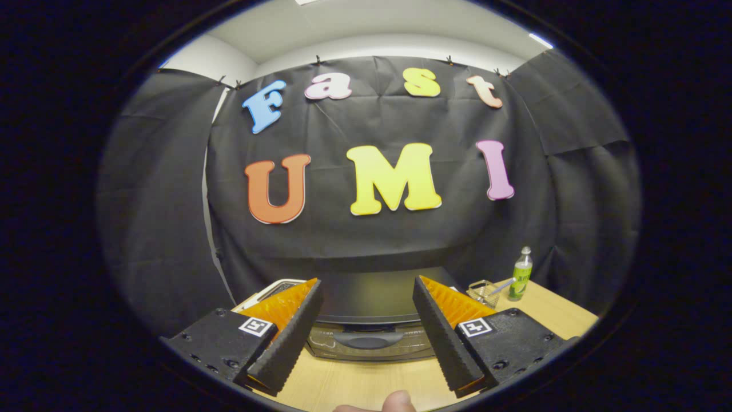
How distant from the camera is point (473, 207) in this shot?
0.664 metres

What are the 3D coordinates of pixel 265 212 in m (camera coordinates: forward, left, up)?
(0.677, 0.432, 0.005)

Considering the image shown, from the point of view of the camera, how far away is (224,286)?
2.170ft

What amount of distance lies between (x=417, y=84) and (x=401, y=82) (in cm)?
8.0

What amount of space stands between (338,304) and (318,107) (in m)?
0.895

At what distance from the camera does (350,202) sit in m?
0.685

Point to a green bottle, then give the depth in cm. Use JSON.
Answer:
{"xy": [521, 274], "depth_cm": 38.6}

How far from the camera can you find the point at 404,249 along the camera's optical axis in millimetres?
650

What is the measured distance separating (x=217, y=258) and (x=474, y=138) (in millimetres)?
1398

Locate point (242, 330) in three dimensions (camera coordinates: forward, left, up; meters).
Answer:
(0.052, 0.058, -0.061)

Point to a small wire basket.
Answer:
[482,292]

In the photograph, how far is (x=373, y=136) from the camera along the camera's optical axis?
0.724 m

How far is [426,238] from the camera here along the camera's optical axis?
658 mm

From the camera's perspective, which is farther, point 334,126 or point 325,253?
point 334,126

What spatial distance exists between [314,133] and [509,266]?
1127 millimetres

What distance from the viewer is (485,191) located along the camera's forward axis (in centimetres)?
66.3

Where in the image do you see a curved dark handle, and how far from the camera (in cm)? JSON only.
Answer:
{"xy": [369, 341], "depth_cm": 21.8}

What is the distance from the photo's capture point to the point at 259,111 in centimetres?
71.6
